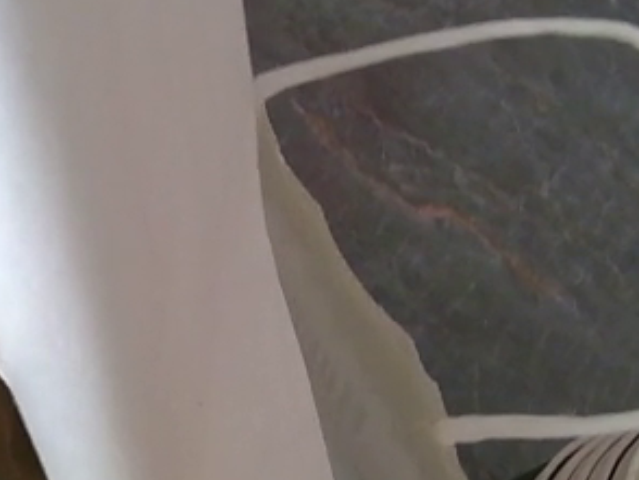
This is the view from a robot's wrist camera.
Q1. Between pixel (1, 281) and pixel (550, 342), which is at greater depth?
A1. pixel (550, 342)

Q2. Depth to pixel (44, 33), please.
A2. ~7.0 cm

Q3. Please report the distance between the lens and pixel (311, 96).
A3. ~49.4 cm

